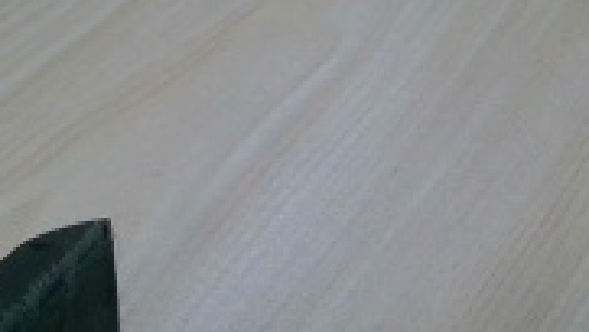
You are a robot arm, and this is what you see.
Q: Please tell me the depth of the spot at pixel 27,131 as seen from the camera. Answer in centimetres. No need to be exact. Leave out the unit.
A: 18
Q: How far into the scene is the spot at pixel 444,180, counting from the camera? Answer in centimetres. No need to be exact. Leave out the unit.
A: 17
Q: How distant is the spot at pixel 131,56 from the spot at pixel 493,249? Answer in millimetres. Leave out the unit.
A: 109
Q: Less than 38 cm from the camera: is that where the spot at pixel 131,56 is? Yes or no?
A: Yes
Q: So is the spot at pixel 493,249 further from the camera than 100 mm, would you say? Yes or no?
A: Yes
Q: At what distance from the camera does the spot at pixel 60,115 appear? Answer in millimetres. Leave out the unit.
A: 188
